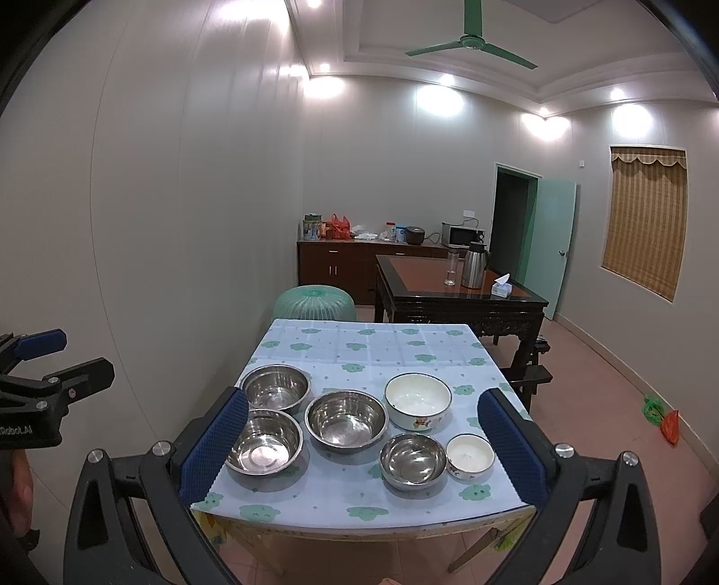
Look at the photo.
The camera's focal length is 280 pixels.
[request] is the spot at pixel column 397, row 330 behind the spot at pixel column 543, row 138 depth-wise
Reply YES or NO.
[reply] NO
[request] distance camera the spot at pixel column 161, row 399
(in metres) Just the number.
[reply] 0.6
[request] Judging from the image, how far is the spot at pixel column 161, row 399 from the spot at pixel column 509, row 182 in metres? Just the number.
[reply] 4.7
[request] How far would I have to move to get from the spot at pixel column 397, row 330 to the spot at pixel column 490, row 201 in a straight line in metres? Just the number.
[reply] 3.2
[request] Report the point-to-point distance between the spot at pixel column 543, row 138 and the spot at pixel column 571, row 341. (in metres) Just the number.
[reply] 3.0
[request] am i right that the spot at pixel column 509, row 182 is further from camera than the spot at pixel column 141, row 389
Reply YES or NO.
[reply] YES
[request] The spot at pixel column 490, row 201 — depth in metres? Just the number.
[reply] 3.3
